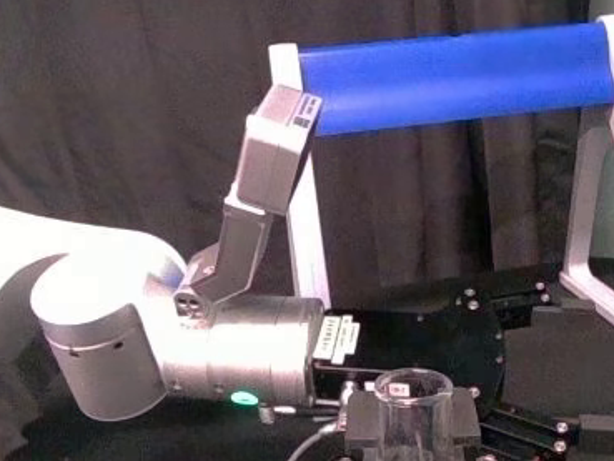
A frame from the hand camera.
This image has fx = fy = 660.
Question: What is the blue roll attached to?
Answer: It is held between the uprights of a white frame.

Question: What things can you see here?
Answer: A robot arm with a black gripper, a clear glass container, a blue roll on a white frame, and dark cloth.

Question: How far away from the viewer does point (143,456) sit?
Answer: 49.5 cm.

Question: For this image, determine the depth of point (335,350).
Answer: 34.1 cm.

Question: Find the distance between point (12,27) and the point seen at (415,450).
Answer: 128.9 cm.

Question: Is the point seen at (415,450) or is point (12,27) the farther one from the camera?
Answer: Point (12,27).

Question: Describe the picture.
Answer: A silver and white robot arm with a black gripper reaches across a dark surface near a clear glass container, with a blue roll on a white frame and a dark curtain behind it.

